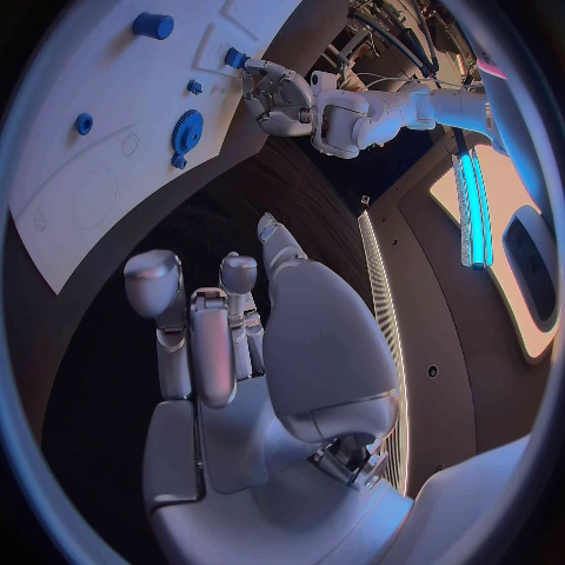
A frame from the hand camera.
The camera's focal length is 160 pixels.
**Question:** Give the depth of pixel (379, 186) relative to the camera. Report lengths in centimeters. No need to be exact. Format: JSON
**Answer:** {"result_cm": 250}

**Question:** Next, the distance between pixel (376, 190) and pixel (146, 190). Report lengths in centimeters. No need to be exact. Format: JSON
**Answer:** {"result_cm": 345}

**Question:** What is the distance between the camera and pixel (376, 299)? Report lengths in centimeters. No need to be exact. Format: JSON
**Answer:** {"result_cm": 177}

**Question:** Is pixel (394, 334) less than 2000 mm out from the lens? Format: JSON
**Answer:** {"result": true}

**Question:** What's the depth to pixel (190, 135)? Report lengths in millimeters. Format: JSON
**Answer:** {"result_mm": 177}

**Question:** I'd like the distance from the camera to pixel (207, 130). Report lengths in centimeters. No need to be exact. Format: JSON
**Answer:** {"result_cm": 23}

